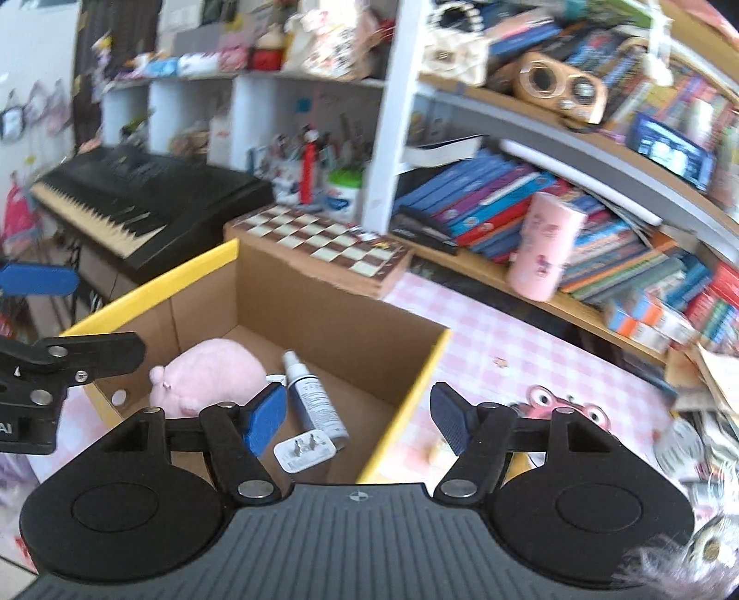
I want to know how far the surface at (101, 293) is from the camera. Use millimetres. 942 millimetres
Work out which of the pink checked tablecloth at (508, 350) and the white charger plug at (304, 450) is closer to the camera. The white charger plug
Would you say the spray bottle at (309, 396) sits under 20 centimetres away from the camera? No
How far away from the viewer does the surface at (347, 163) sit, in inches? 28.8 inches
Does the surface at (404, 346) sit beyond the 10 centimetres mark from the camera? Yes
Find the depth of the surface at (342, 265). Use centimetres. 47.6 centimetres
